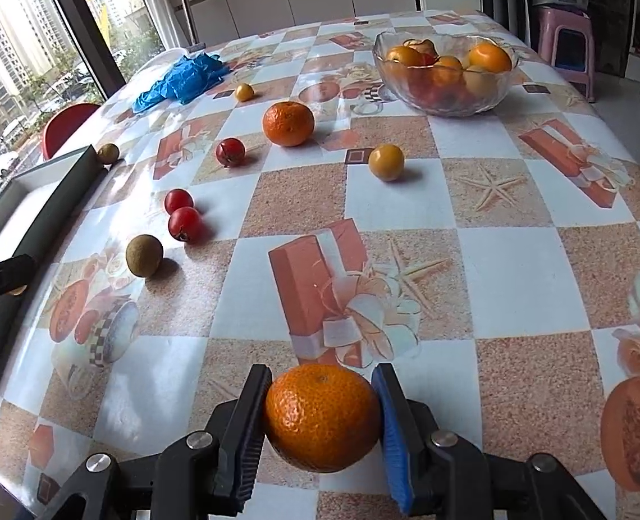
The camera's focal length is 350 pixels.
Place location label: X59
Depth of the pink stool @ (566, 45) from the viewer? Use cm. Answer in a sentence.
The pink stool @ (566, 45) has a depth from the camera of 106.7 centimeters.
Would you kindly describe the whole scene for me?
A black two-fingered gripper is at an orange citrus fruit on a table covered with a checked, gift-patterned tablecloth. More small fruits in red, yellow, brown and orange are scattered across the table, and a clear bowl at the far end holds several more. A crumpled blue item lies near the window side, and a pink stool stands in the background.
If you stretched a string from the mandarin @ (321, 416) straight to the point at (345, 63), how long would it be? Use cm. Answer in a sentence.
From the mandarin @ (321, 416) to the point at (345, 63) it is 40.0 centimeters.
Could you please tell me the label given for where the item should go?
X59
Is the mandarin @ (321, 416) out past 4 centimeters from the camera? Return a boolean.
true
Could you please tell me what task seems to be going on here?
Picking up fruit from a table
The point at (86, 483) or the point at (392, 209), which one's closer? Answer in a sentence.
Weighing the point at (392, 209) against the point at (86, 483) for camera distance, the nearer is the point at (86, 483).
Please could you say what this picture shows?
The picture shows a gripper at an orange citrus fruit on a patterned tablecloth, with other small fruits and a clear bowl of fruit further back.
